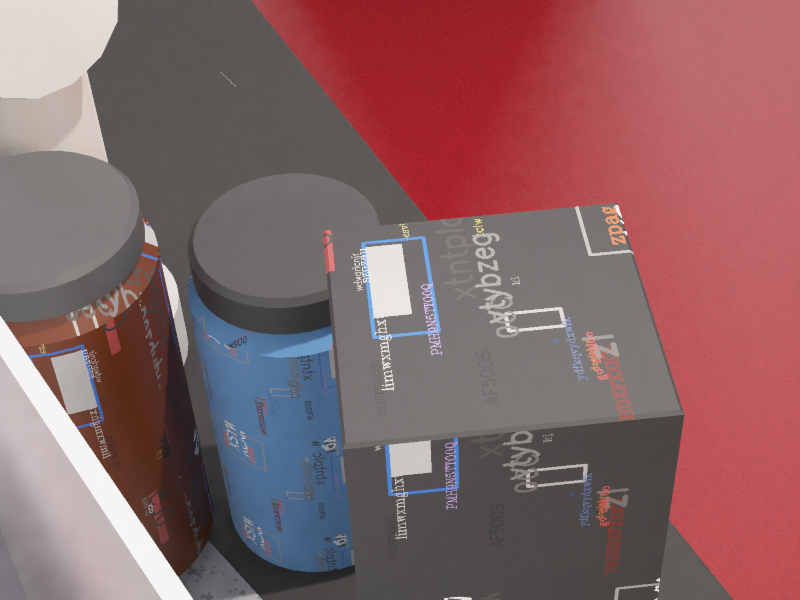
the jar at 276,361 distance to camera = 16.9in
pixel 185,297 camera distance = 24.2in
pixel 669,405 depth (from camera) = 11.9in
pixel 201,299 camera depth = 17.1in
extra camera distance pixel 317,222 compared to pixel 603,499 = 4.7in
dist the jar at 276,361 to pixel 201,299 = 1.2in
